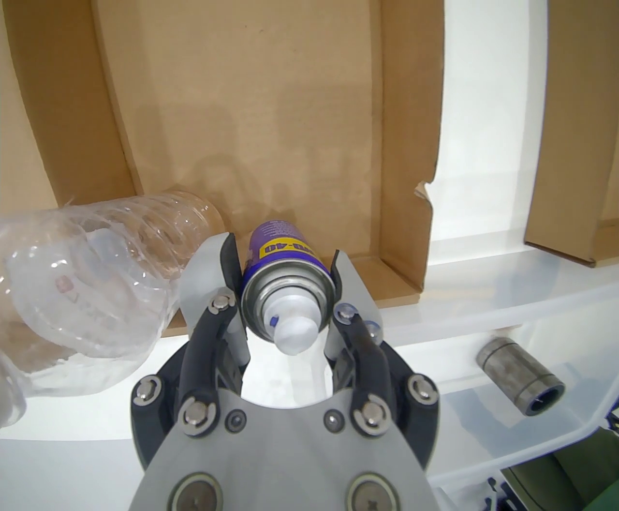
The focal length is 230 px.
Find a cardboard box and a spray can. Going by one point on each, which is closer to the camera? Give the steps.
Cardboard box: at (303, 112), depth: about 17.1 cm
Spray can: at (288, 290), depth: about 10.1 cm
Compare the depths: 10.1 < 17.1
Closer to the camera: spray can
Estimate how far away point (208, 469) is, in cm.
5.0
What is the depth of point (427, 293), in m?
0.173
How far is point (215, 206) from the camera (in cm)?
19.2
